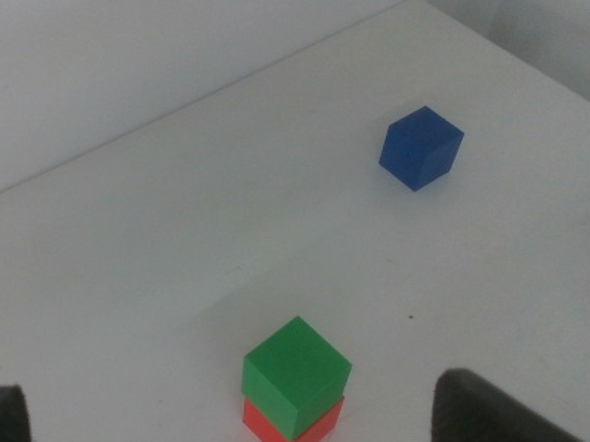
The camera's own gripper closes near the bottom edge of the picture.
- How far in front of the end effector tip, along its axis, is the green cube?
- 0.251 m
- Is the green cube on the left or right of the gripper as seen in the photo?
- Right
